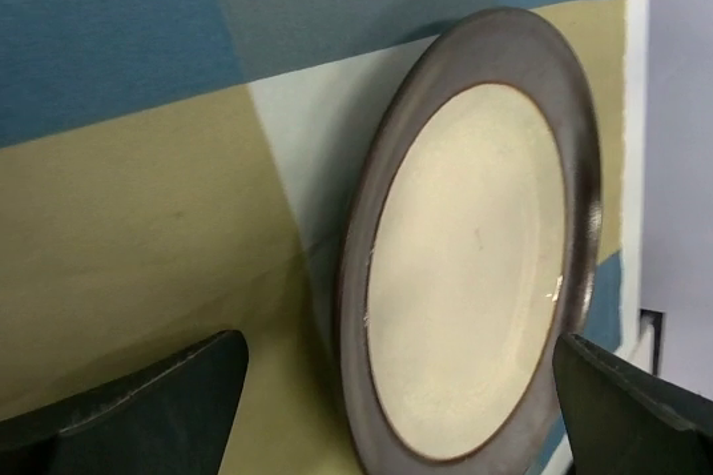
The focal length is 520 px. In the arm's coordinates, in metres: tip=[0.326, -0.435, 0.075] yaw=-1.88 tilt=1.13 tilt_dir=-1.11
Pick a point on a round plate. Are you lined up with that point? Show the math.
Round plate: at (502, 45)
Going straight down, the gripper lands at: (357, 333)
Gap right in the picture ≈ 0.078 m
Gap up in the picture ≈ 0.095 m
Picture right, in the arm's axes = (cos(yaw), sin(yaw)) = (cos(-1.88), sin(-1.88)) = (-0.304, -0.953)
Picture up, in the arm's axes = (-sin(yaw), cos(yaw)) = (0.953, -0.304)
Move = gap right × picture right + gap up × picture up = 0.078 × (-0.304, -0.953) + 0.095 × (0.953, -0.304) = (0.067, -0.103) m
New position = tip + move = (0.326, -0.435) + (0.067, -0.103) = (0.393, -0.538) m
Length of the move = √(0.067² + (-0.103)²) = 0.123 m
Lined up (within 0.02 m)? 0.123 ≥ 0.02, so no
